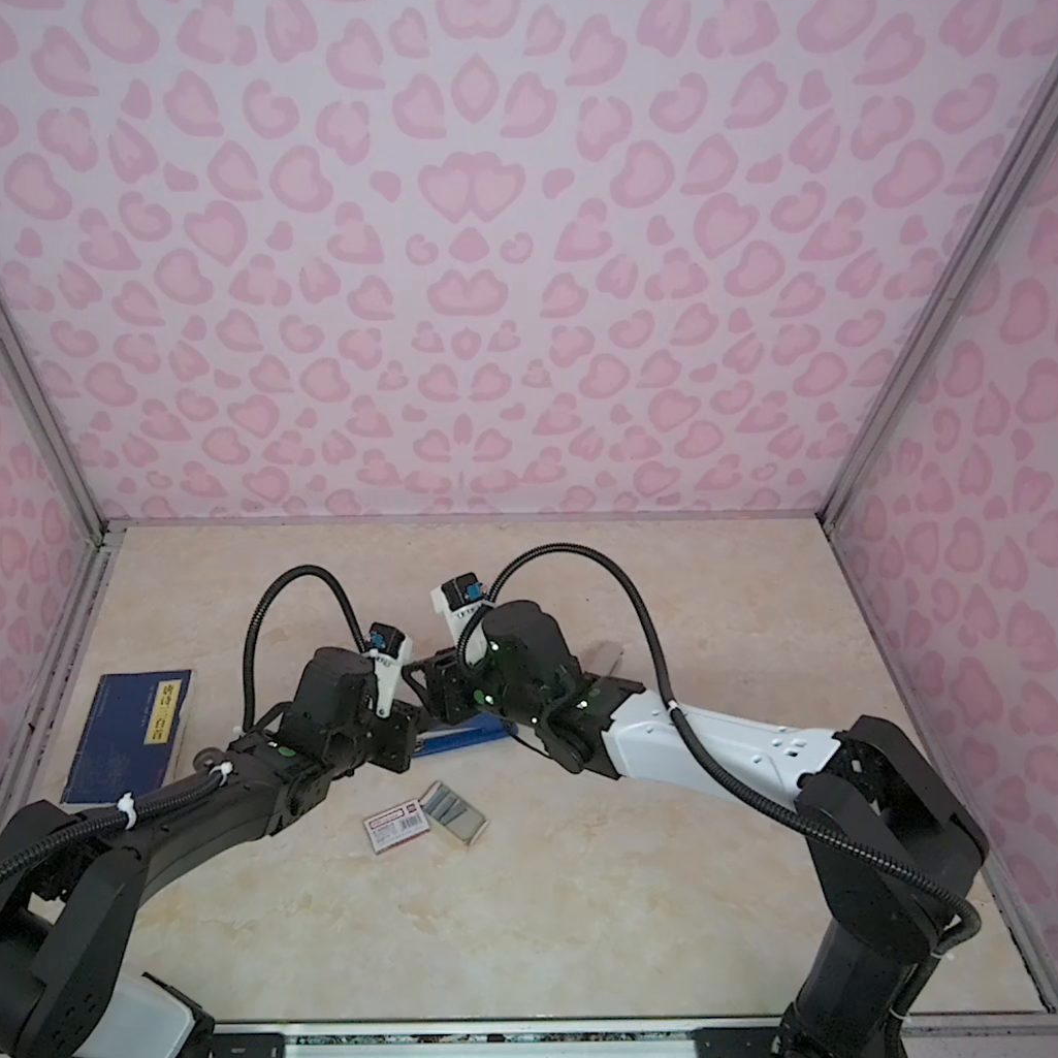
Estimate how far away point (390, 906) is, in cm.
85.6
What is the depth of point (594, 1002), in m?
0.796
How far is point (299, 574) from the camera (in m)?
0.708
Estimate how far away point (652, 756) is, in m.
0.616
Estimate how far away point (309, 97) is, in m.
0.816
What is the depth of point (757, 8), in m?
0.765
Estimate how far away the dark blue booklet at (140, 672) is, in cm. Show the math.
Endpoints: (101, 673), (180, 670)
Real size: about 10.6 cm
Size in pixels = sqrt((180 - 101)^2 + (673 - 670)^2) = 79 px
Focal length: about 770 px
Depth = focal length * real size / size in pixels = 770 * 10.6 / 79 = 103.3 cm
